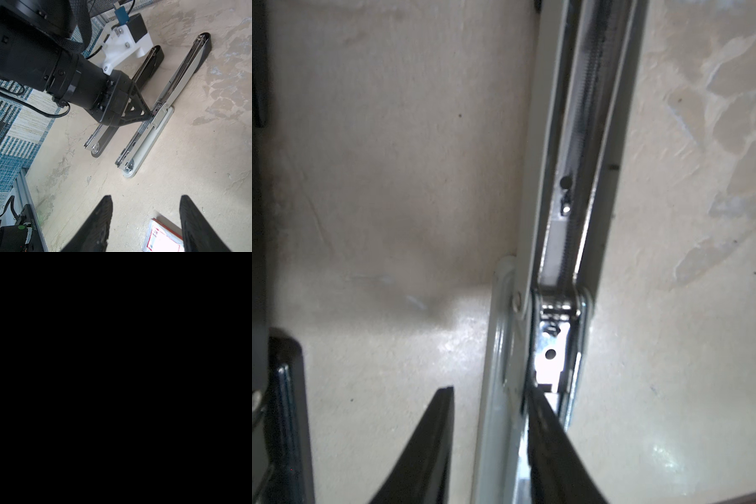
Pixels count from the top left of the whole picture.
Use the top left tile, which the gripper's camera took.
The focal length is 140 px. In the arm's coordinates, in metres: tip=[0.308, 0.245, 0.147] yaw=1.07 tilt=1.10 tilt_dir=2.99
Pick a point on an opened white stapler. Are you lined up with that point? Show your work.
Opened white stapler: at (149, 142)
Where the gripper would land if lowered vertically: (199, 207)
Gap right in the image ≈ -0.068 m
Gap up in the image ≈ 0.102 m
Image right, in the arm's axes = (cos(yaw), sin(yaw)) = (cos(1.07), sin(1.07)) = (0.480, 0.877)
Image up, in the arm's axes = (-sin(yaw), cos(yaw)) = (-0.877, 0.480)
Move = gap right × image right + gap up × image up = -0.068 × (0.480, 0.877) + 0.102 × (-0.877, 0.480) = (-0.122, -0.011) m
New position = tip + move = (0.308, 0.245) + (-0.122, -0.011) = (0.186, 0.234) m
Length of the move = √((-0.122)² + (-0.011)²) = 0.122 m
Lined up (within 0.02 m)? 0.122 ≥ 0.02, so no
